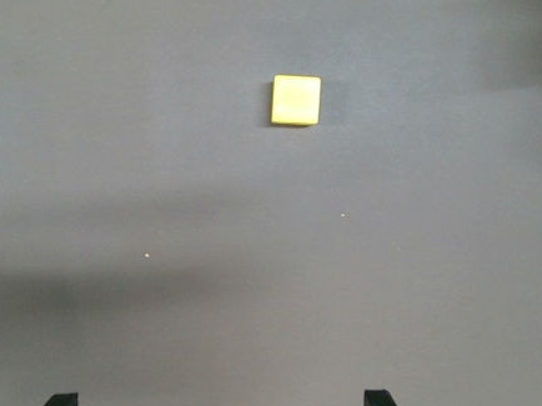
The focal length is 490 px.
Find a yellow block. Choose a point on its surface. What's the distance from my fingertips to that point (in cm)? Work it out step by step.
Where the fingertips would meet: pixel (222, 400), depth ≈ 16.4 cm
Yellow block: pixel (296, 94), depth ≈ 51.7 cm
Forward = object depth − fingertip depth = 51.7 − 16.4 = 35.3 cm
Right of the fingertips ≈ 5.6 cm
Down from the fingertips ≈ -19.9 cm
Total distance = √(forward² + right² + down²) = √(35.3² + 5.6² + (-19.9)²) = 40.9 cm
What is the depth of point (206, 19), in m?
0.550
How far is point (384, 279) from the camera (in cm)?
60.2
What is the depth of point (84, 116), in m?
0.570
